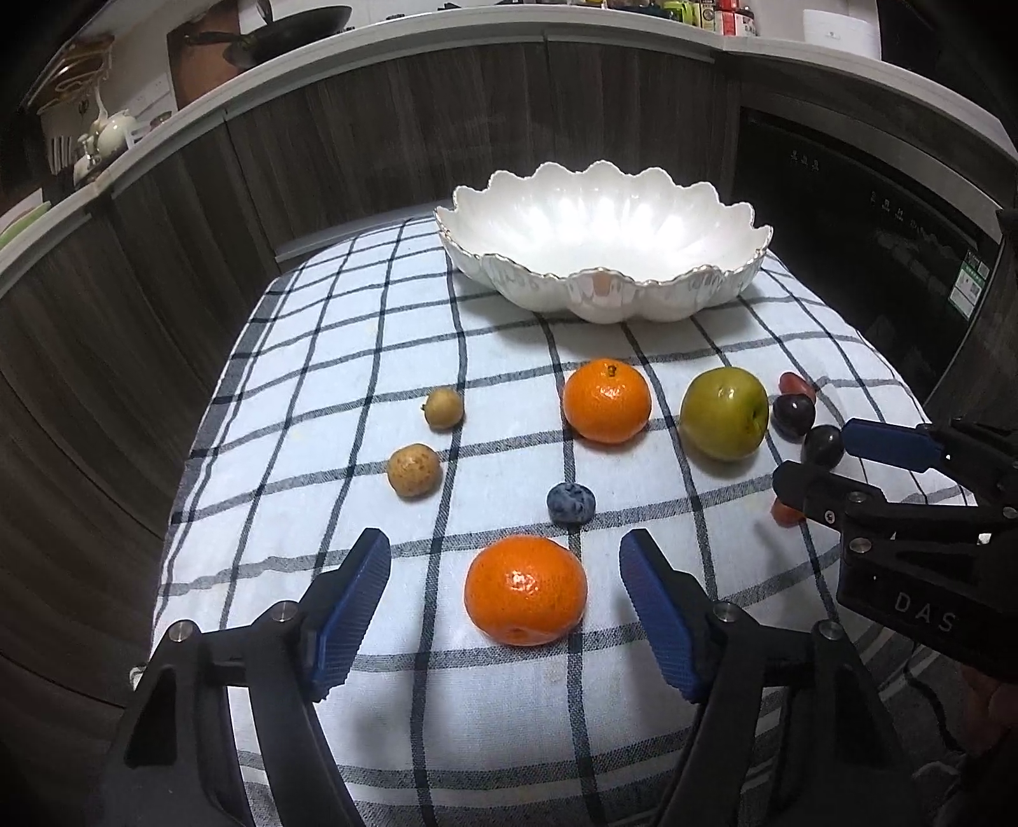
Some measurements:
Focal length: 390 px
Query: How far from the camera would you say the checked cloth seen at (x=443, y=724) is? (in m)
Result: 0.121 m.
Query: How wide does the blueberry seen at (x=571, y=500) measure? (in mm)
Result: 22 mm.
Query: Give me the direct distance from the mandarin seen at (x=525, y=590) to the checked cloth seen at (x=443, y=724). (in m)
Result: 0.070 m.
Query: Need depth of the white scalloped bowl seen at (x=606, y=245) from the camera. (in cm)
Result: 35.1 cm.
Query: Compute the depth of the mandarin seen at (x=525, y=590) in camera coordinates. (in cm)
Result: 12.0 cm.
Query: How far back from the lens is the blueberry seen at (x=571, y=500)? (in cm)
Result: 16.8 cm.
